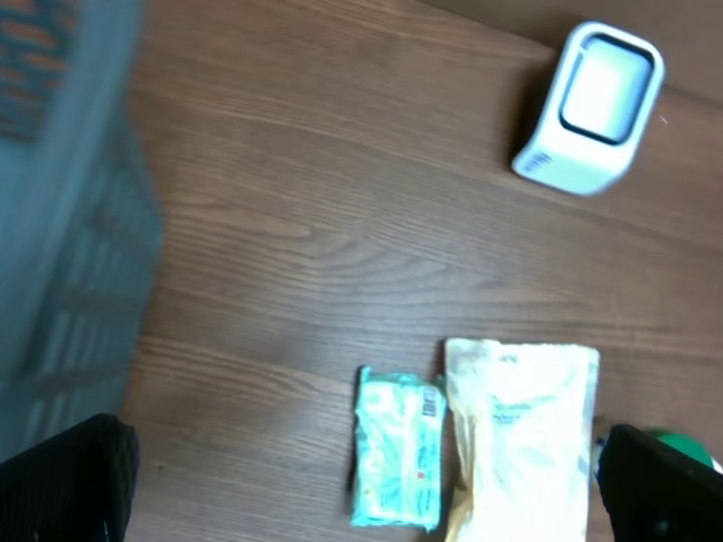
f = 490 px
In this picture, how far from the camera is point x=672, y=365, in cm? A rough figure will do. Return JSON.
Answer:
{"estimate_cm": 48}
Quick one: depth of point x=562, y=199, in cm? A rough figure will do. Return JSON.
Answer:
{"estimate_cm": 48}
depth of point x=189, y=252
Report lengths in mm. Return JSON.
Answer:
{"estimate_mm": 415}
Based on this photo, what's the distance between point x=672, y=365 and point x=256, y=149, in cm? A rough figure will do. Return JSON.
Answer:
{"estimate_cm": 45}
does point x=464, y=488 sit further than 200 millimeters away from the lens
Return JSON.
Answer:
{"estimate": true}
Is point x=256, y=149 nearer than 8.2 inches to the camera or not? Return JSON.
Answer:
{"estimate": false}
